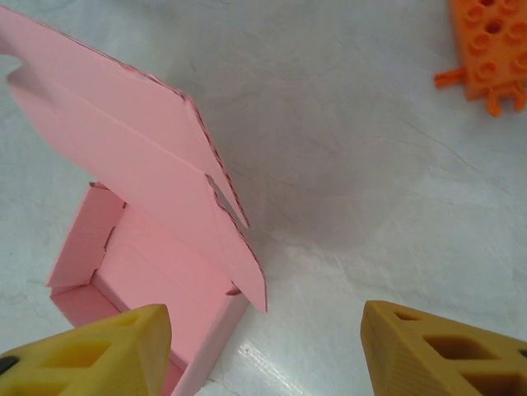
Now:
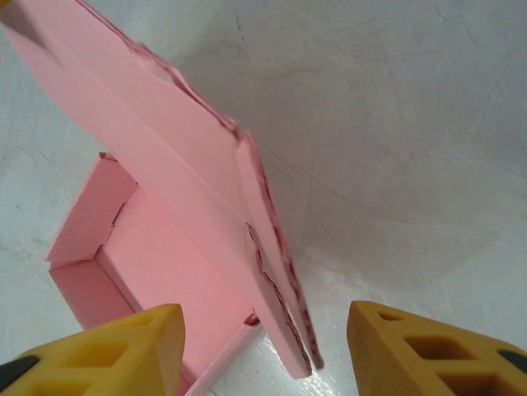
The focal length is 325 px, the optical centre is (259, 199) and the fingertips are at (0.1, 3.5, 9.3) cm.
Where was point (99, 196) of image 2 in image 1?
[91, 221]
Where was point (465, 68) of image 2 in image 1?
[361, 75]
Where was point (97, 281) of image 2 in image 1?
[95, 302]
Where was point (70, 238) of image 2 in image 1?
[68, 263]
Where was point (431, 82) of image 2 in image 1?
[340, 88]
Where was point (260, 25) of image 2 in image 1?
[210, 65]
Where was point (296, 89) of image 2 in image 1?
[245, 109]
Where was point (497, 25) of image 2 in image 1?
[376, 44]
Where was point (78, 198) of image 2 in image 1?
[72, 226]
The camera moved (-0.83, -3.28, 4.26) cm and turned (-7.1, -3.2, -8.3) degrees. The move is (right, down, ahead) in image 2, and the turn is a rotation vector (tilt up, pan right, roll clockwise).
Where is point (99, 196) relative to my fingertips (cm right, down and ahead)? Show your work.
Match in image 1: (91, 221)
Lens distortion: small
Without the rotation = (91, 221) rotated by (7.1, 3.2, 8.3) degrees = (114, 158)
Shift in y = 158 - 196 = -38 px
Pixels from centre = 158 - 199 = -41 px
Depth = (focal length * move down - pixels from centre * move ahead) / shift = (325 * (-3.28) - (-41) * 4.26) / (-38) = (-1066 - (-174.66)) / (-38) = -891.34 / (-38) = 23.5 cm
Right of the camera: about -11.8 cm
Down from the camera: about -0.2 cm
Offset = (right, down, depth) - fingertips = (-11.8, -0.2, 23.5) - (0.1, 3.5, 9.3) = (-11.9, -3.7, 14.2) cm
Would closing now pinch that exact spot? no
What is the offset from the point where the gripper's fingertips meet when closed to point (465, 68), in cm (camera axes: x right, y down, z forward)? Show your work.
Match in image 1: (361, 75)
Lens distortion: small
Without the rotation = (361, 75) rotated by (7.1, 3.2, 8.3) degrees = (409, 42)
Shift in x = 409 - 465 = -56 px
Pixels from centre = 409 - 259 = 150 px
Depth = (focal length * move right - pixels from centre * move ahead) / shift = (325 * (-0.83) - 150 * 4.26) / (-56) = (-269.75 - 639) / (-56) = -908.75 / (-56) = 16.2 cm
Right of the camera = (x - centre x) * depth / focal length = (465 - 259) * 16.2 / 325 = 10.3 cm
Down from the camera = (y - centre y) * depth / focal length = (68 - 199) * 16.2 / 325 = -6.5 cm
Offset = (right, down, depth) - fingertips = (10.3, -6.5, 16.2) - (0.1, 3.5, 9.3) = (10.2, -10.0, 6.9) cm
Would closing now pinch that exact spot? no
